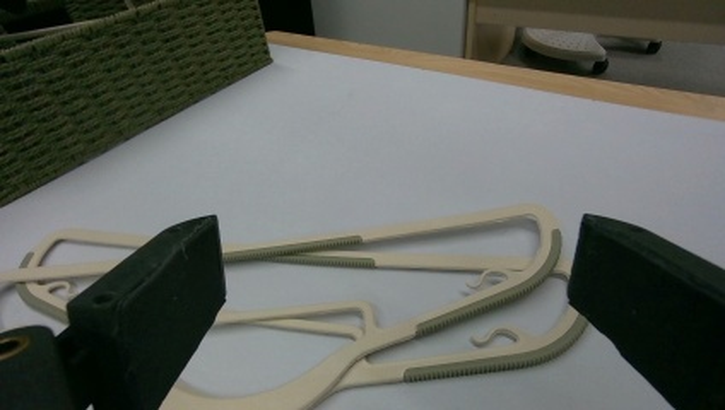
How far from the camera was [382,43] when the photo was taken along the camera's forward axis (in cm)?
170.4

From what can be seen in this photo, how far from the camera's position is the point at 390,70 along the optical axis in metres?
0.490

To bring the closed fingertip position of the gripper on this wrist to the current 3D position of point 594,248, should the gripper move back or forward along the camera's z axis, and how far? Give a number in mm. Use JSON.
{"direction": "back", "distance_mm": 29}

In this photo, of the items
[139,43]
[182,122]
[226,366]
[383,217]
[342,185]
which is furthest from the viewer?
[182,122]

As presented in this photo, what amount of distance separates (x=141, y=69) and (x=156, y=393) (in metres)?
0.442

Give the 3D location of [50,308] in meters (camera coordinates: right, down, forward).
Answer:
(-0.216, 0.072, 0.256)

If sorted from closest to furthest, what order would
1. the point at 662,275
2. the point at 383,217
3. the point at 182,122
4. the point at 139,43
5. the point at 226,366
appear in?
1. the point at 662,275
2. the point at 226,366
3. the point at 383,217
4. the point at 139,43
5. the point at 182,122

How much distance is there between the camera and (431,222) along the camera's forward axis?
278mm

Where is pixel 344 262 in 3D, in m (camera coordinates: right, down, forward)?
(-0.012, 0.040, 0.259)

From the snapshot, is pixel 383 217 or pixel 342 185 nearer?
pixel 383 217

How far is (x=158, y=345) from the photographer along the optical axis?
6.7cm

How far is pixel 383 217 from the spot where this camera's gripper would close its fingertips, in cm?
17.8

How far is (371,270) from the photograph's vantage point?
10.05 inches

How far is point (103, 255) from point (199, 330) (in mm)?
273

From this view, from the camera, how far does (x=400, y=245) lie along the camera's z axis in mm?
269

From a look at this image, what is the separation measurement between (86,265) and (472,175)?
31.6cm

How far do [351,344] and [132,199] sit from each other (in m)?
0.258

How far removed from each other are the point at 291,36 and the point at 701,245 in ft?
2.062

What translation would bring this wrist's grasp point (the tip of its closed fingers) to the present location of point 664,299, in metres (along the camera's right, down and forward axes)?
(0.047, 0.011, -0.044)

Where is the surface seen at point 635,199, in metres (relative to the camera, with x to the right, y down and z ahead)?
(0.204, -0.004, 0.276)

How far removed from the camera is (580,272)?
0.088 metres

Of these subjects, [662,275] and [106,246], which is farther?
[106,246]

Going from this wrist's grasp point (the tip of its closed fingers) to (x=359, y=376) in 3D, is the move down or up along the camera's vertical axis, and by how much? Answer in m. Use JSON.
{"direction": "down", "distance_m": 0.087}

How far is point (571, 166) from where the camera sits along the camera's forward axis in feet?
1.018

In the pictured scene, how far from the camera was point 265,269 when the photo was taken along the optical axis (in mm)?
266

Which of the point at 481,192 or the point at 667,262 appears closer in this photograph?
the point at 667,262

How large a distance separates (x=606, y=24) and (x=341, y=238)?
137.1cm
